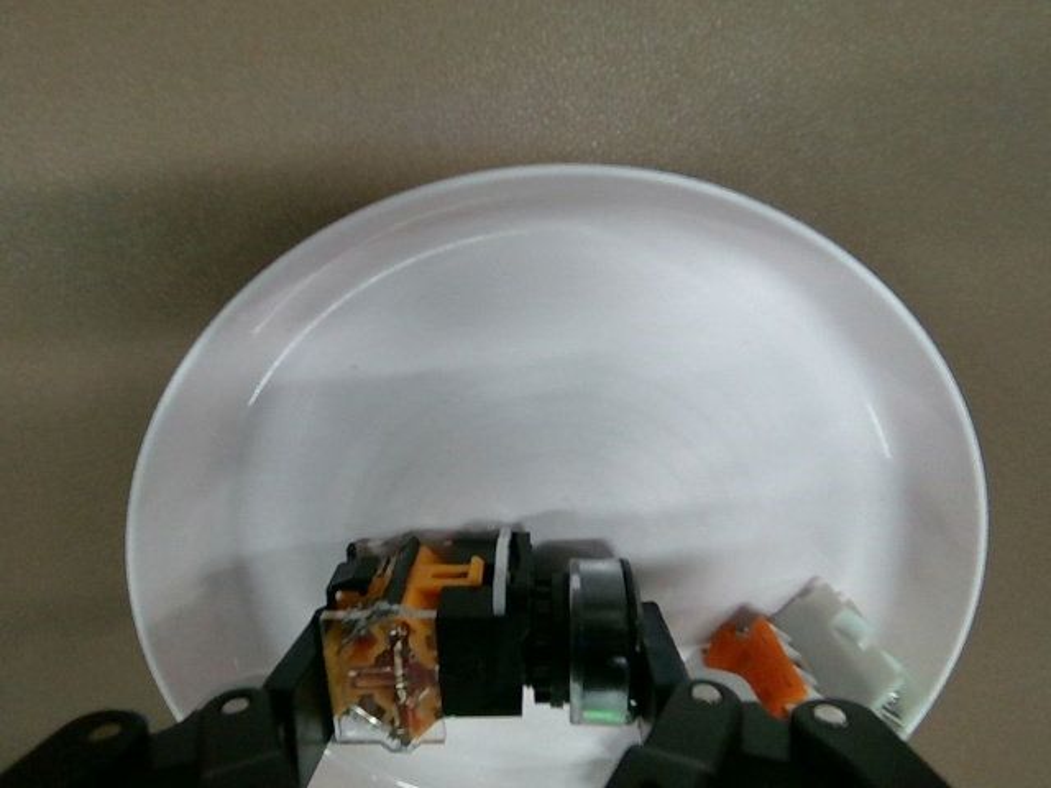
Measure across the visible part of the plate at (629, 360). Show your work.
True size ~ 16.3 cm
Opposite edges: (143, 445), (972, 427)
Size in the image = sqrt((972 - 143)**2 + (445 - 427)**2) = 829 px
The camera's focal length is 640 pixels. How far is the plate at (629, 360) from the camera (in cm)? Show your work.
Depth = focal length * true size / size in the image = 640 * 16.3 / 829 = 12.6 cm
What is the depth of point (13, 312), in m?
0.13
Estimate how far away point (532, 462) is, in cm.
14.7
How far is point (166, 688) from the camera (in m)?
0.14
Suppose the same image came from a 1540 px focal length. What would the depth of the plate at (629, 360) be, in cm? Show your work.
Depth = focal length * true size / size in the image = 1540 * 16.3 / 829 = 30.3 cm
